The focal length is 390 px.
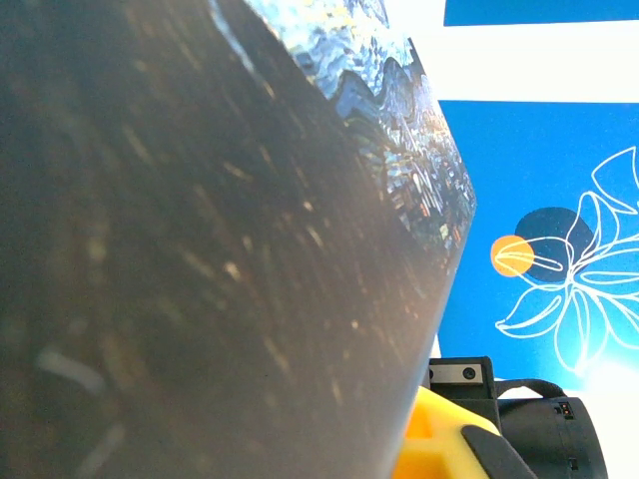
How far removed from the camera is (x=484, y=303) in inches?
23.66

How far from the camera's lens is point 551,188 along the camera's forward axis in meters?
0.572

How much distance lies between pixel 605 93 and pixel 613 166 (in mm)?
104

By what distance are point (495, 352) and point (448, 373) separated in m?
0.469

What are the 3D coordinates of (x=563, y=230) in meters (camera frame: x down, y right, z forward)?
(-0.013, 0.356, 0.570)

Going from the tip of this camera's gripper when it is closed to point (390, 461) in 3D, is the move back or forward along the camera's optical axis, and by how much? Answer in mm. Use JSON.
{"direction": "back", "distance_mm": 35}

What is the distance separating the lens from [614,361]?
557 millimetres

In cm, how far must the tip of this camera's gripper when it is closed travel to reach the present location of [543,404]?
20.1

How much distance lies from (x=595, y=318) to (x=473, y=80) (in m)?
0.394

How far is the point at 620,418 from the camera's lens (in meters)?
0.557

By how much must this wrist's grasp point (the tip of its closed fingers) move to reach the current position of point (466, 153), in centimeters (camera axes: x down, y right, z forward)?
(-16.6, 22.3, 50.6)

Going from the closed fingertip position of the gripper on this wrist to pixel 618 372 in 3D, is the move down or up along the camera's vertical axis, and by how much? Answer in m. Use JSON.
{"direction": "down", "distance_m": 0.157}

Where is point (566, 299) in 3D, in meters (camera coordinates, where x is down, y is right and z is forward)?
(0.090, 0.362, 0.571)

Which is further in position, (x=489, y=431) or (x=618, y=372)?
(x=618, y=372)

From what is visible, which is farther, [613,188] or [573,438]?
[613,188]

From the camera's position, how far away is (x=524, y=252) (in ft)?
1.916

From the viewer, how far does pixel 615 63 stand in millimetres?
545

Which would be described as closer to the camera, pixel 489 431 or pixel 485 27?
pixel 489 431

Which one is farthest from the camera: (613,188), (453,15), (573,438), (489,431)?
(453,15)

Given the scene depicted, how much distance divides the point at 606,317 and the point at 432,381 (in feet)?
1.680

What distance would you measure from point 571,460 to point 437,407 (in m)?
0.206

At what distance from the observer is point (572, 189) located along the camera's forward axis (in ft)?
1.854

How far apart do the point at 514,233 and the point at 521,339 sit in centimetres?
16.2

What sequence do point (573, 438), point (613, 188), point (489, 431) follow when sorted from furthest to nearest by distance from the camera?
point (613, 188) → point (573, 438) → point (489, 431)

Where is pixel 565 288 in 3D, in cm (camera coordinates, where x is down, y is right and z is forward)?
(7.3, 36.0, 57.1)

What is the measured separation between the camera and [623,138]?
21.51 inches

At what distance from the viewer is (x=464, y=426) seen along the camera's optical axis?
2.48 inches
